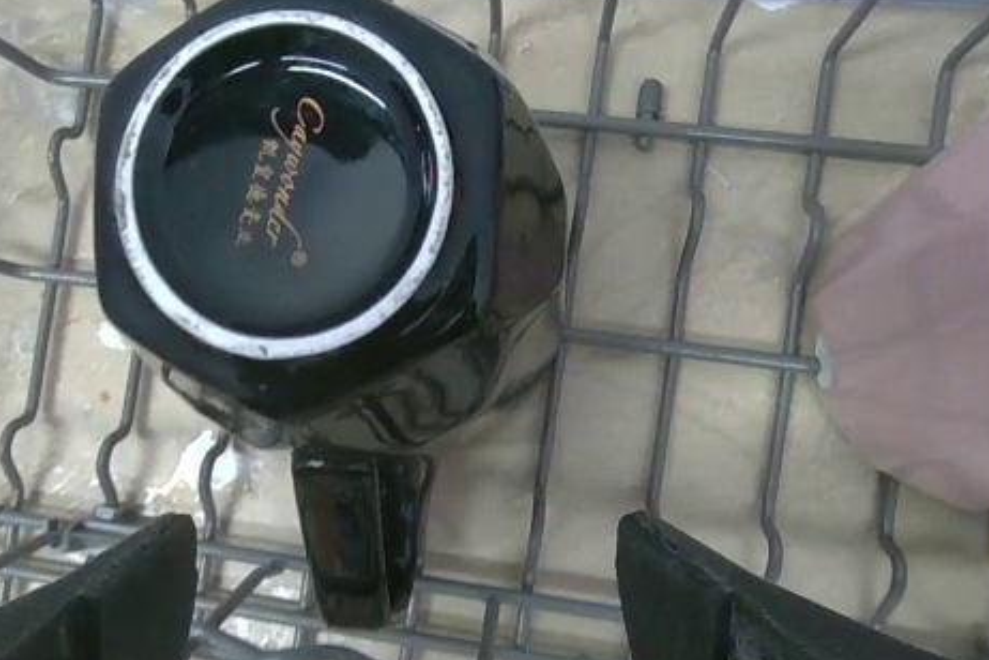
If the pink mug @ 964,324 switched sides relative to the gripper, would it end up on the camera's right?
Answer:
no
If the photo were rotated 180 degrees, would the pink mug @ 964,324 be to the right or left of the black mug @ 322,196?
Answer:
left
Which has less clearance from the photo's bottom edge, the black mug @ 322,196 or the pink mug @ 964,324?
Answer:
the pink mug
